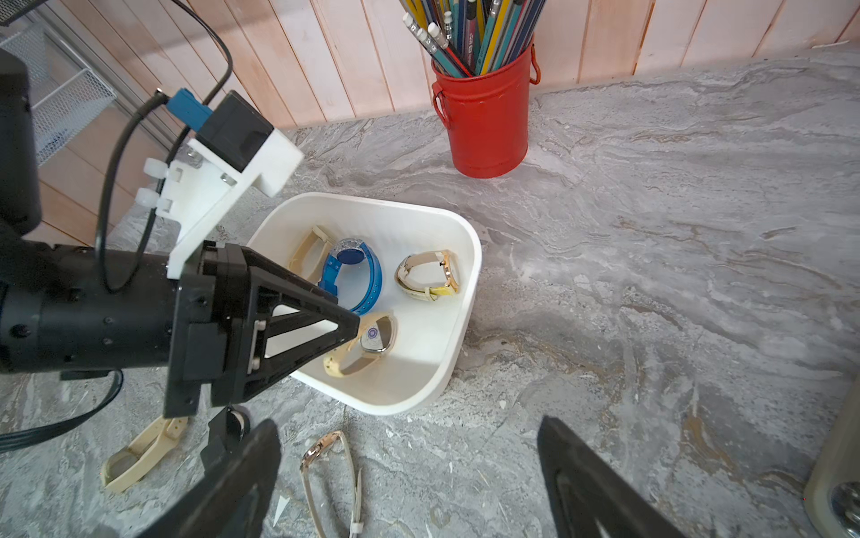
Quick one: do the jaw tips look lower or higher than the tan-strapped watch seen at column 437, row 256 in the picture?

lower

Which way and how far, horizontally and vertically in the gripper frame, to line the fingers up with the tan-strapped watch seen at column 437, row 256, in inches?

0.9 in right, 1.6 in down

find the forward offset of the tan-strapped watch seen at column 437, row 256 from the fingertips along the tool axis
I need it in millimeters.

215 mm

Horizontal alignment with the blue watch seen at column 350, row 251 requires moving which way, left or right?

left

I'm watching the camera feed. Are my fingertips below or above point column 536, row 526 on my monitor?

above

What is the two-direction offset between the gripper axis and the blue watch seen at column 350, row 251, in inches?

2.7 in left, 1.7 in down

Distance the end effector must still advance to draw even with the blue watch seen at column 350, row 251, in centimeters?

23.3 cm

